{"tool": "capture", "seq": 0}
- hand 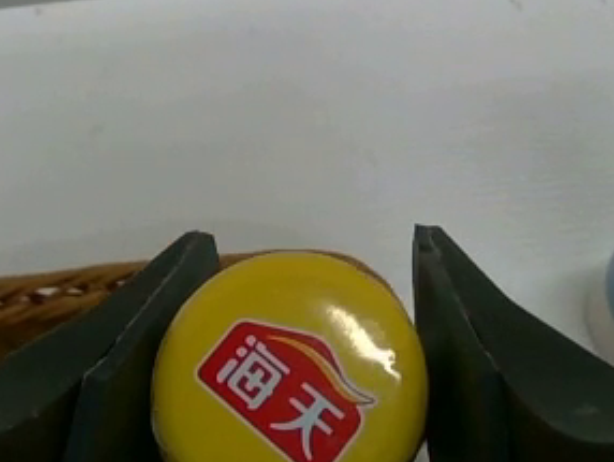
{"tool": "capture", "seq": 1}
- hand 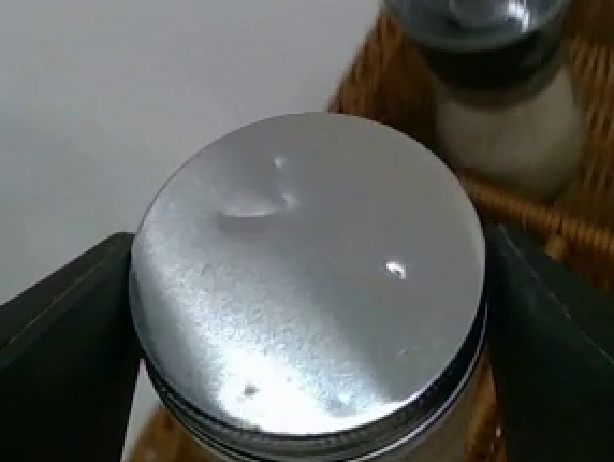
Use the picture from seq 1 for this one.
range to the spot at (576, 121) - 32.8 cm.
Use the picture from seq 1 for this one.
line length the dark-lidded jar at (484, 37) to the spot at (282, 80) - 20.4 cm.
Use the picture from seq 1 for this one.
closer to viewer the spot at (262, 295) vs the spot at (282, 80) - The spot at (262, 295).
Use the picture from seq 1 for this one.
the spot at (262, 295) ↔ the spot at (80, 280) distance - 2.9 cm.
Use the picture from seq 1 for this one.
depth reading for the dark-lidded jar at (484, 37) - 25.1 cm.
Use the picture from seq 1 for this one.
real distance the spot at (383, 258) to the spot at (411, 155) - 1.9 cm.
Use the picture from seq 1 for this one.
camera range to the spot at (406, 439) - 12.9 cm.
